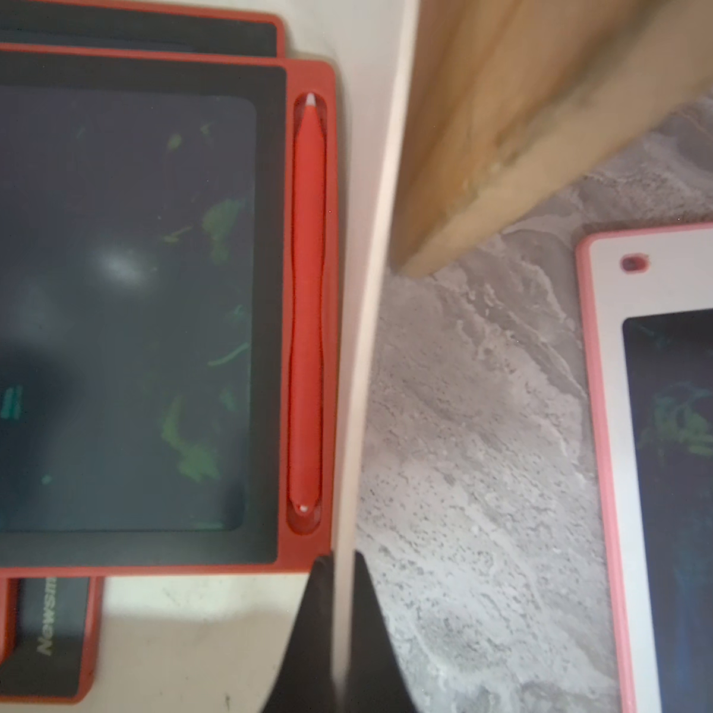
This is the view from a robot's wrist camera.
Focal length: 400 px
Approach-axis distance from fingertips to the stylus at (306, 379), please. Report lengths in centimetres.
About 4.1 cm
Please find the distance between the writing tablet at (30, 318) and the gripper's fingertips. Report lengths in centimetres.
About 10.6 cm
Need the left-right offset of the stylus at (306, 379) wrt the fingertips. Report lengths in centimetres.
Left by 0.9 cm
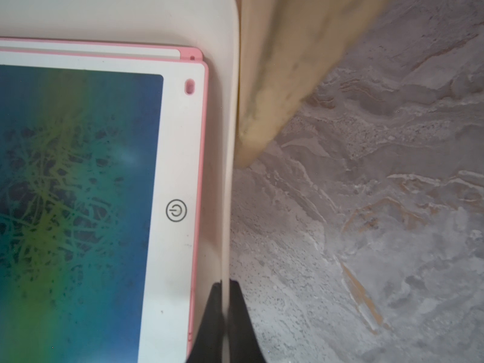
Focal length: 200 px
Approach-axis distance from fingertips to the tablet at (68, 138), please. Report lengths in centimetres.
About 5.3 cm
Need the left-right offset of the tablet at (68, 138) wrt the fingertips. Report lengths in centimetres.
Left by 9.2 cm
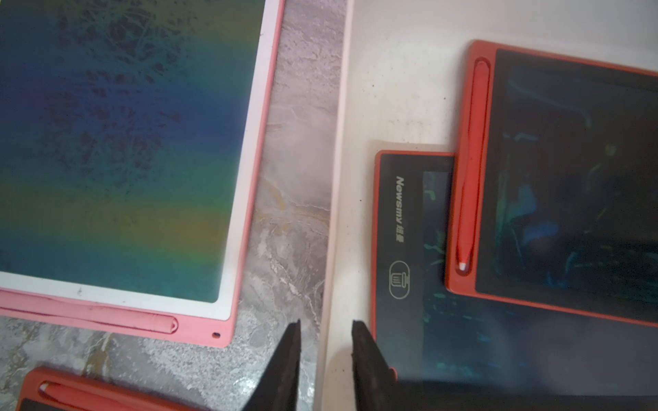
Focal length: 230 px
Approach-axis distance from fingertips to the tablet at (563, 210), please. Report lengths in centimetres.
About 5.5 cm
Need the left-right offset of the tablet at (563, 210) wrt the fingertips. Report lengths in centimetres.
Right by 13.7 cm
